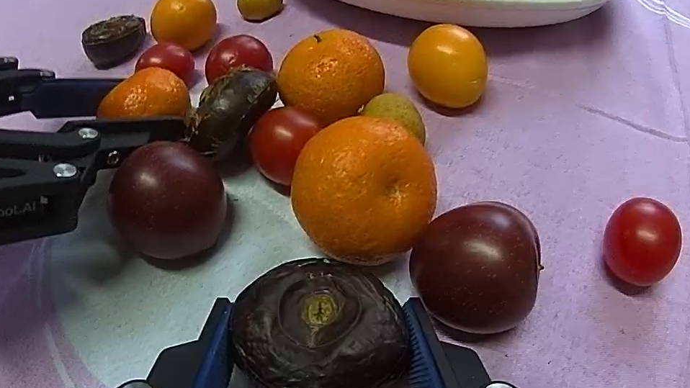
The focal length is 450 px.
If the dark chestnut @ (x=475, y=264) were nudged slightly to the right in the image, would the gap between it and the big mandarin @ (x=363, y=192) in the photo shrink? no
Should I advise someone starting from the dark wrinkled fruit @ (x=319, y=335) to search to the right in the image for the dark chestnut @ (x=475, y=264)? yes
Measuring distance in pixels from the image's bottom edge, which of the dark wrinkled fruit @ (x=319, y=335) or the big mandarin @ (x=363, y=192) is farther? the big mandarin
